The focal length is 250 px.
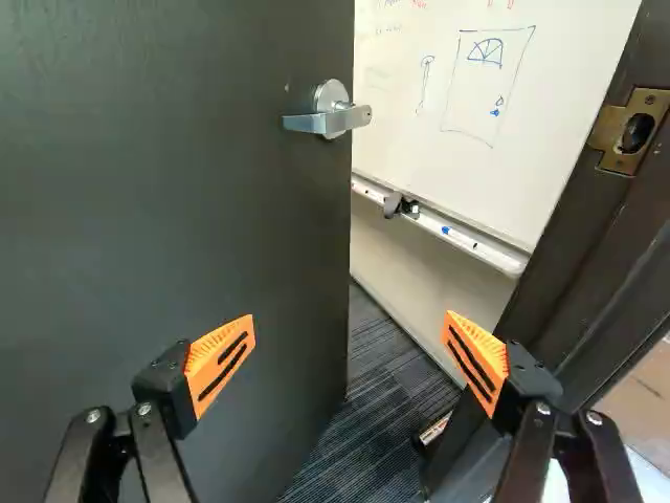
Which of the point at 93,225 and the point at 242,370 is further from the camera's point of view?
the point at 242,370

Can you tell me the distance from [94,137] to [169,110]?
2.64 inches

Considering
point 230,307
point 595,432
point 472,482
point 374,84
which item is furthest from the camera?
point 374,84

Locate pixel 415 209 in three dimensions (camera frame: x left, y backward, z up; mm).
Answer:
(-248, -867, 186)

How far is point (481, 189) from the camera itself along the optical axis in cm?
65.9

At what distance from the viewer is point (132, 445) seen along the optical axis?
0.103 metres

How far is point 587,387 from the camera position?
293 millimetres

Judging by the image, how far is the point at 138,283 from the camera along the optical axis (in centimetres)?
26.2

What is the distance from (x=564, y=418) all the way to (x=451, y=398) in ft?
3.540

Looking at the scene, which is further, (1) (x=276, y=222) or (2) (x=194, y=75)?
(1) (x=276, y=222)

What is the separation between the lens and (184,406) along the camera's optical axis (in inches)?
4.42

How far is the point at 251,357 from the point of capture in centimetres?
44.5

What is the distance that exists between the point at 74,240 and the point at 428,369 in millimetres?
1203

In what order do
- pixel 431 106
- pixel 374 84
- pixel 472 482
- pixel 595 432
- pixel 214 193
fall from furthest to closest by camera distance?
pixel 374 84 → pixel 431 106 → pixel 472 482 → pixel 214 193 → pixel 595 432

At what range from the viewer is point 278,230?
0.402 meters

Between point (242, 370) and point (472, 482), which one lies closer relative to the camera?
point (242, 370)

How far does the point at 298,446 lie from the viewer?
2.424ft

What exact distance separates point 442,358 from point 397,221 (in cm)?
65.1

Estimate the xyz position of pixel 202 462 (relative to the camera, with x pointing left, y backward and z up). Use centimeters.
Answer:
(24.4, -42.2, -34.6)

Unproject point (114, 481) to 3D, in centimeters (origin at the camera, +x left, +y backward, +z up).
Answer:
(8.9, -9.2, -8.5)

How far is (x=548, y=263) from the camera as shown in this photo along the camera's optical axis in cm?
30.3

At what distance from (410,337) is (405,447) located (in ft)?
1.630

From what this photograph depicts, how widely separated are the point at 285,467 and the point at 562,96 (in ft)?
3.638
